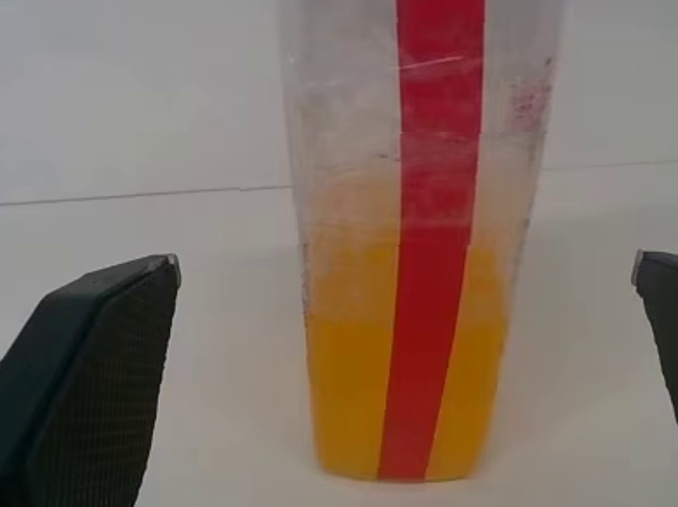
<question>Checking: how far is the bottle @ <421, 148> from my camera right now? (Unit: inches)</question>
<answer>4.3 inches.</answer>
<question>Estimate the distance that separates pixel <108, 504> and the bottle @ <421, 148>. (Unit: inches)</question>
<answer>2.7 inches.</answer>
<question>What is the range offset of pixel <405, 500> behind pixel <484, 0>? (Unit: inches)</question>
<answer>2.4 inches.</answer>
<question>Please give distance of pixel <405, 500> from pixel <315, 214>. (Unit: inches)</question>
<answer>3.0 inches.</answer>
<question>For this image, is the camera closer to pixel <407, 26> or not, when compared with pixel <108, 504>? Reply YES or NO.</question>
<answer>NO.</answer>
